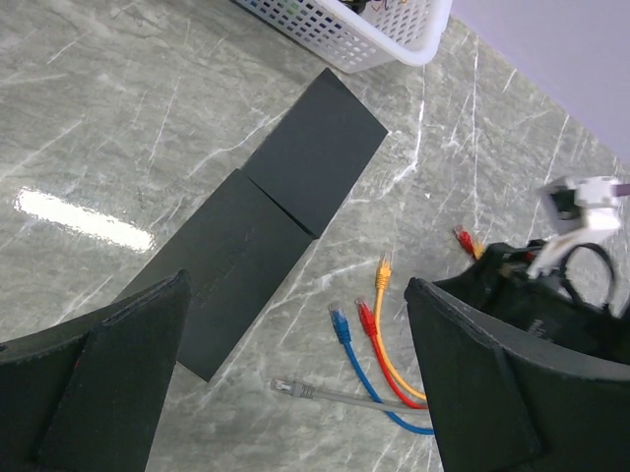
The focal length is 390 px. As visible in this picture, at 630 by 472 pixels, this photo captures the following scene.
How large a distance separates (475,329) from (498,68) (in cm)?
63.1

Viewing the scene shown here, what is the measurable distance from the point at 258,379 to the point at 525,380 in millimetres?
321

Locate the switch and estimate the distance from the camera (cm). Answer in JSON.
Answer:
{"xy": [266, 226], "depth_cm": 35.3}

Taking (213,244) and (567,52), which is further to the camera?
(567,52)

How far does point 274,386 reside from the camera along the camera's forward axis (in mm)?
364

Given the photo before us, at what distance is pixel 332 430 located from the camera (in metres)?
0.386

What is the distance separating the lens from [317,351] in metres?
0.389

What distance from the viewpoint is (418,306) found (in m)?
0.135

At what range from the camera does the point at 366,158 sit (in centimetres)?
41.8

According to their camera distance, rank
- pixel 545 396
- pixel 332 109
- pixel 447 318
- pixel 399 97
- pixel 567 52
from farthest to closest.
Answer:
pixel 567 52, pixel 399 97, pixel 332 109, pixel 447 318, pixel 545 396

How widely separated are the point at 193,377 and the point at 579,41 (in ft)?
2.200

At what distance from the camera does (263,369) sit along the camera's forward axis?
1.183ft

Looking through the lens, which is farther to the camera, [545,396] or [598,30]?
[598,30]

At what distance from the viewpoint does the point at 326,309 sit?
40.0cm

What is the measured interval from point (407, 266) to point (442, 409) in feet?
1.166

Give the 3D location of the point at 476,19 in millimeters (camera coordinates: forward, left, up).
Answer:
(561, -240, 323)

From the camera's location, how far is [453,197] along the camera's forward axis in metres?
0.510

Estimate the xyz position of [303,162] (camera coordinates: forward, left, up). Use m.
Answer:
(0.381, 0.010, 0.075)
